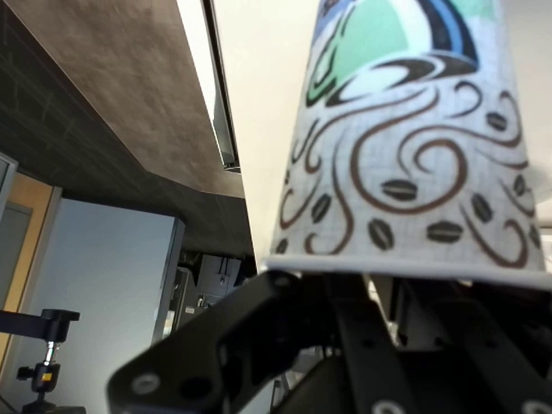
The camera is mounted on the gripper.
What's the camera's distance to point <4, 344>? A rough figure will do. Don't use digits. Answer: four hundred seventy-nine centimetres
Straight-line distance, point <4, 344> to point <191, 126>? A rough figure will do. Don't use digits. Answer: three hundred eighty-three centimetres
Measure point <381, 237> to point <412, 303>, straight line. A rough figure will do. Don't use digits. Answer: three centimetres
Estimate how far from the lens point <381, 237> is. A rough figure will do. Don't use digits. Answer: ten centimetres
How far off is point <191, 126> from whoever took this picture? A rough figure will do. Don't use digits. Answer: two hundred seventy-six centimetres
